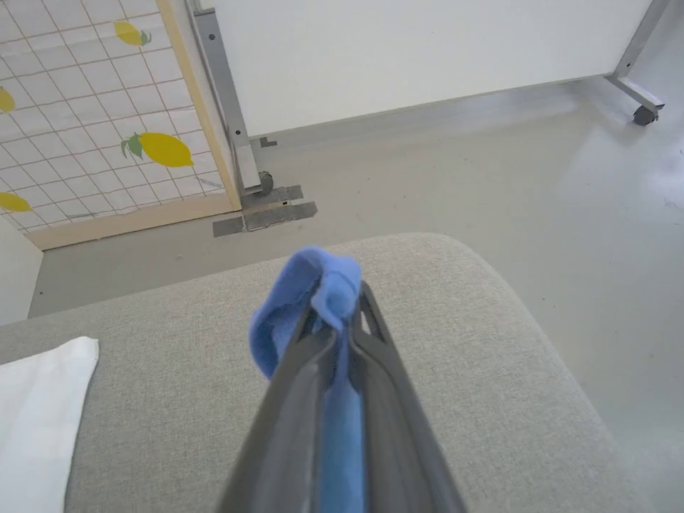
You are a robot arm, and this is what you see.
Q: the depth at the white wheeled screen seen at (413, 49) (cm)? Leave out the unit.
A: 84.5
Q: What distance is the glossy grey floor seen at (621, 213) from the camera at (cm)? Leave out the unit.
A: 83.5
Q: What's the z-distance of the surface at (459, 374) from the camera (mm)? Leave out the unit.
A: 273
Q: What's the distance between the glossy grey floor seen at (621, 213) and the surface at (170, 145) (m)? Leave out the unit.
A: 1.014
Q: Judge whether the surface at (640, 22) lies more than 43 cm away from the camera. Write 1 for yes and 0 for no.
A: 1
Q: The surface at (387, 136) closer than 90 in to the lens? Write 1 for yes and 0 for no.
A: 1
